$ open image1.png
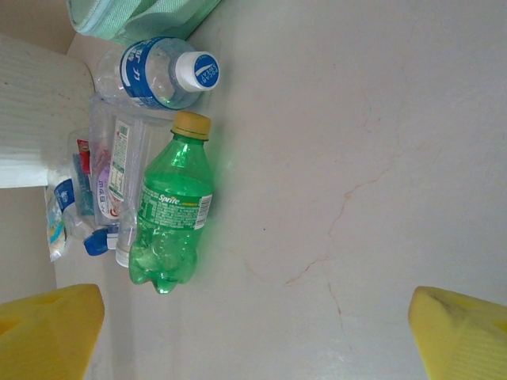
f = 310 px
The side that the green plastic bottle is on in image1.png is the left.
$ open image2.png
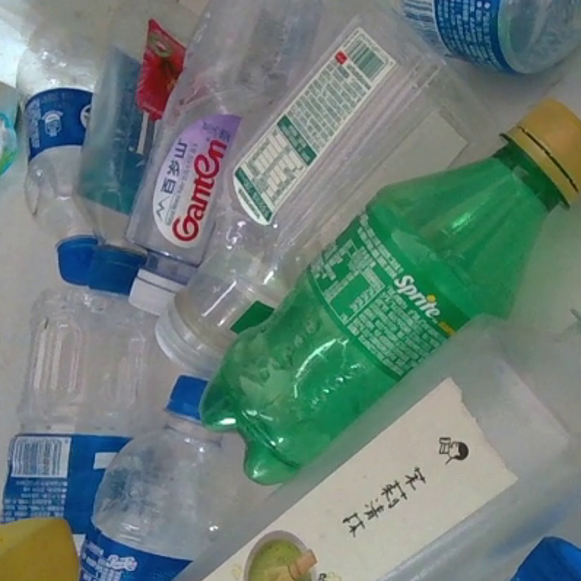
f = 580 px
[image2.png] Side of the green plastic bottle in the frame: right.
